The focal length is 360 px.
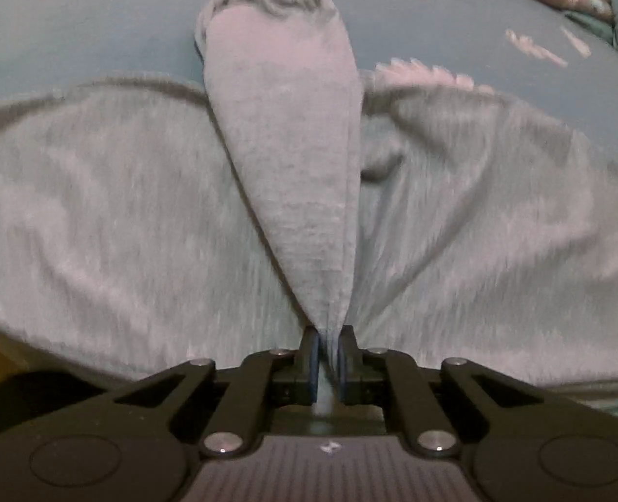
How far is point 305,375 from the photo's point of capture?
0.09 meters

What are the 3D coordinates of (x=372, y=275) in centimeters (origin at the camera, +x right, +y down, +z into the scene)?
(3.0, 1.2, 17.5)

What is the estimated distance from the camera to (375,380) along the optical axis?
0.09 m

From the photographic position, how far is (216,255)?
0.17 m

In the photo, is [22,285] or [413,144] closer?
[22,285]

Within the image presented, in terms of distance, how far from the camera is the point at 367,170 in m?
0.20

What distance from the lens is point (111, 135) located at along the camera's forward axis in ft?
0.66

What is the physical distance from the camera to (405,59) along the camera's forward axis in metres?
0.31

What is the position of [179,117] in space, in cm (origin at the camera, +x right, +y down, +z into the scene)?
(-8.4, -8.5, 21.2)

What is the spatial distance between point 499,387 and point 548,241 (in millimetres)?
166

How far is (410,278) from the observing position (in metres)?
0.18

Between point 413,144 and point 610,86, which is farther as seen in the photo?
point 610,86

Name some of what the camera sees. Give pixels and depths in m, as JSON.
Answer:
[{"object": "gray shirt", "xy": [480, 223], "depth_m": 0.198}, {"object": "blue bed", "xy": [90, 43], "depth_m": 0.281}]

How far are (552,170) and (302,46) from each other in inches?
8.36

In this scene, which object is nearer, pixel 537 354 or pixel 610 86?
pixel 537 354

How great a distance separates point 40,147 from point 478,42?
47.2cm

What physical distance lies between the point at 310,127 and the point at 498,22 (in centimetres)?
49.3

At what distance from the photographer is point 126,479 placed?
0.05 m
